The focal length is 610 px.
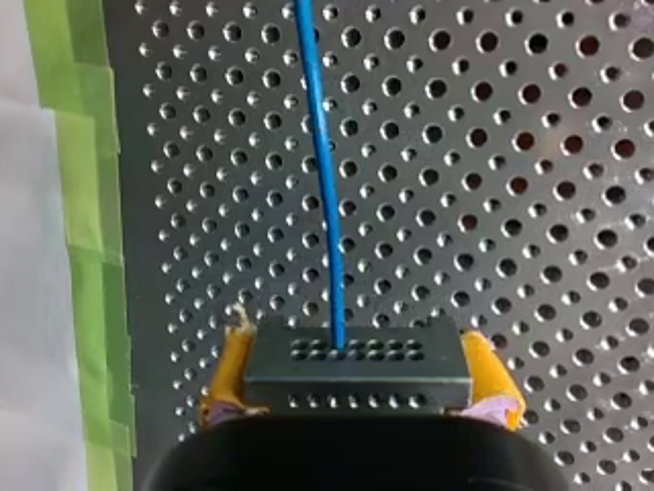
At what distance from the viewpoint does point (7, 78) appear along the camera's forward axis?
1.176 feet

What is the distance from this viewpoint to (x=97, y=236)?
1.225 feet

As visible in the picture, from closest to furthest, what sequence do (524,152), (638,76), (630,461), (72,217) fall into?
1. (638,76)
2. (524,152)
3. (630,461)
4. (72,217)

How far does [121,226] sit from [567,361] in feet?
0.84

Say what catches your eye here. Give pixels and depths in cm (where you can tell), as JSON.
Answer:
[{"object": "dark grey connector", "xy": [358, 363], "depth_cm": 10.8}, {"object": "blue cable", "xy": [321, 166]}]

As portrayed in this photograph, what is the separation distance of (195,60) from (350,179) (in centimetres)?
9.7

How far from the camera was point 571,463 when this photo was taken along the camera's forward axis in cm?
31.4

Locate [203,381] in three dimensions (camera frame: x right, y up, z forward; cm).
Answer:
(-7.6, -8.4, 38.2)

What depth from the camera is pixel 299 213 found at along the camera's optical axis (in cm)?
31.9

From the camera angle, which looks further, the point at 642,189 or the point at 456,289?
the point at 456,289

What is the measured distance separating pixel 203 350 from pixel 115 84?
15.8cm

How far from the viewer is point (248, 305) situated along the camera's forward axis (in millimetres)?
350

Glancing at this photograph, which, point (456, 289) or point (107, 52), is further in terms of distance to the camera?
point (107, 52)

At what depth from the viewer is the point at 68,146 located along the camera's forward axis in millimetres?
358

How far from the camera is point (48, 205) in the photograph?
0.38m

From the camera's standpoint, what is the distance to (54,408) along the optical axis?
0.45 meters

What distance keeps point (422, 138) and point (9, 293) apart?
0.31 meters

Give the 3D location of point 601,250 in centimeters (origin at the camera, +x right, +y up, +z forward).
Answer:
(12.3, -0.2, 27.2)
